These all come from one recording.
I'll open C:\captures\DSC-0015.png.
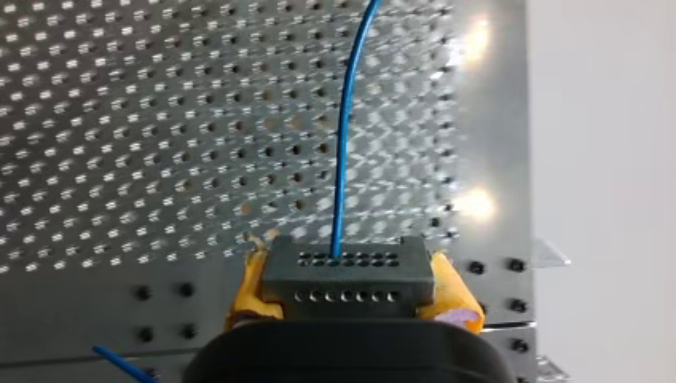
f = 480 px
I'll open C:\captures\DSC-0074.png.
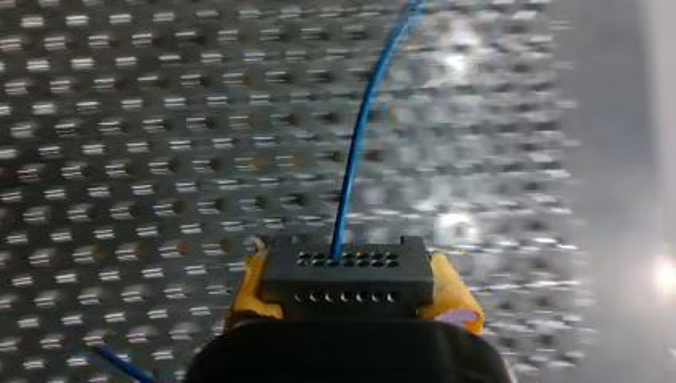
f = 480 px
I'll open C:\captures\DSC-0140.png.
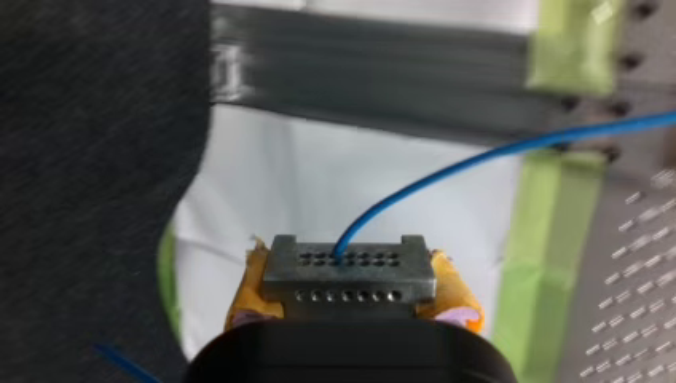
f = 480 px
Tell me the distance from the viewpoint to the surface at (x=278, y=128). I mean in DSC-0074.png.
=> 23.3cm
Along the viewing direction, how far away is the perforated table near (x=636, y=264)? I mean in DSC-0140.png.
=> 32.3cm
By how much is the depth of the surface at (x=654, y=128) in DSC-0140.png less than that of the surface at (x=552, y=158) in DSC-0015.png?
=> 6.7cm
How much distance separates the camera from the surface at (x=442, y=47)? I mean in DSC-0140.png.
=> 35.7cm
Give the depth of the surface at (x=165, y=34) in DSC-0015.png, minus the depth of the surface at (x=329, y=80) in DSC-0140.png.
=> -7.5cm
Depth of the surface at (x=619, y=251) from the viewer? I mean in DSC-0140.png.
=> 32.7cm
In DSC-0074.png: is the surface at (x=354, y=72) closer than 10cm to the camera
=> no
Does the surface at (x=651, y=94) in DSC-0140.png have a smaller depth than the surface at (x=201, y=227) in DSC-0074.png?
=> no
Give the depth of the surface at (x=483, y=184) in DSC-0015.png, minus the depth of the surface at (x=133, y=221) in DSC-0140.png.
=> -14.9cm
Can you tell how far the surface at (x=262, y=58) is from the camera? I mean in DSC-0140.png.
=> 44.5cm
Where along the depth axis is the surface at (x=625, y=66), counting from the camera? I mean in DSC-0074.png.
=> 24.7cm
